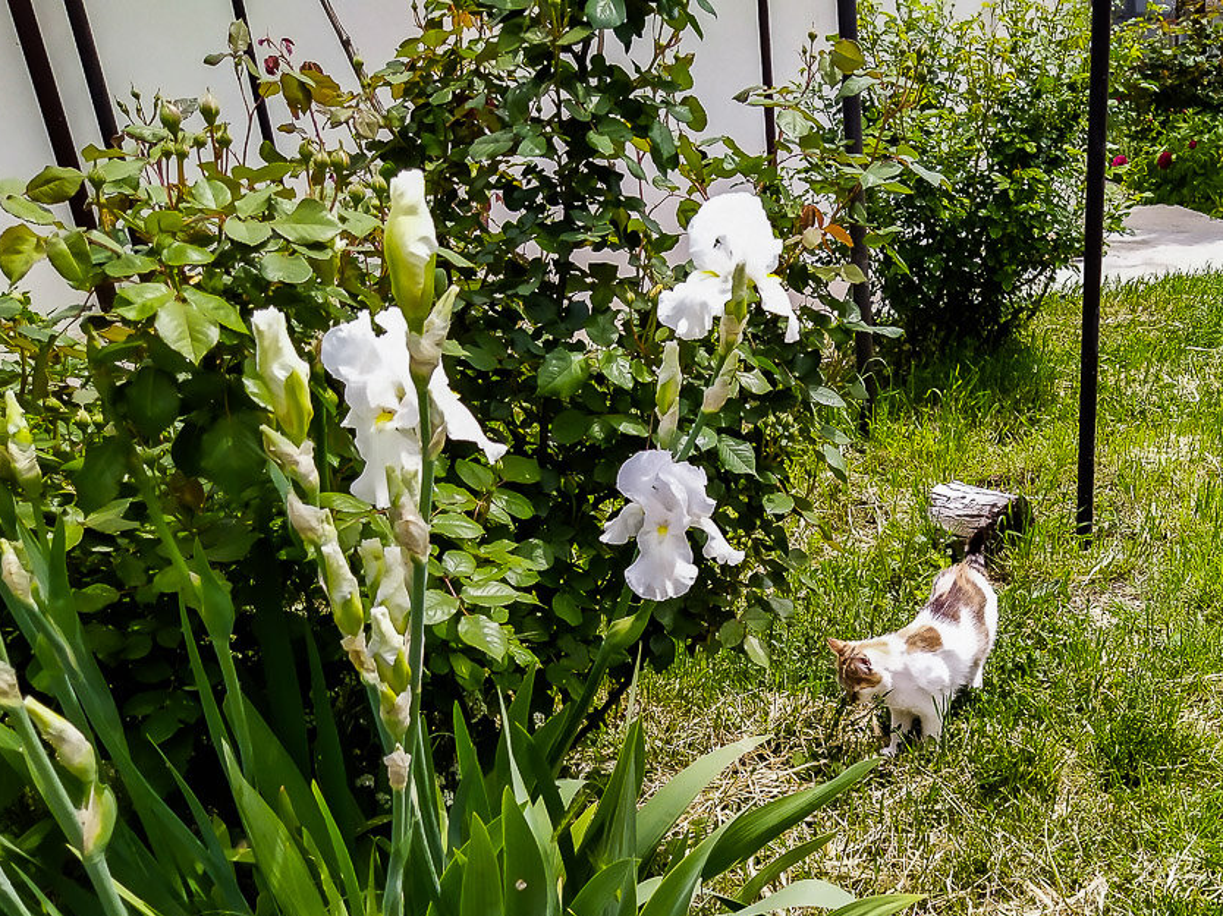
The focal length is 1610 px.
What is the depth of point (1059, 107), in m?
4.625
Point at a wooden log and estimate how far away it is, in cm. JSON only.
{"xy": [977, 510], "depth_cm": 350.2}
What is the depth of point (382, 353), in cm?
187.0
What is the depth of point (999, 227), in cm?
443.5
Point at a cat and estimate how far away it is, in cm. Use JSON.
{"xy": [927, 652], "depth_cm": 305.0}
